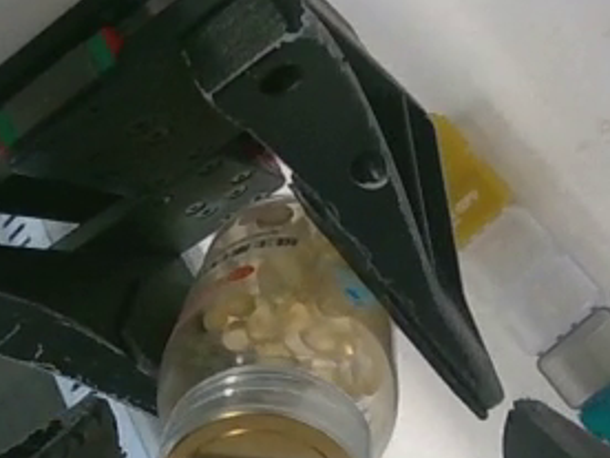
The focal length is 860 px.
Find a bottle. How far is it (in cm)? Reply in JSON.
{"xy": [277, 399], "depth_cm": 14.7}
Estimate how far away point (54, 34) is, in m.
0.146
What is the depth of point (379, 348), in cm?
17.5
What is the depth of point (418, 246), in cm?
18.3
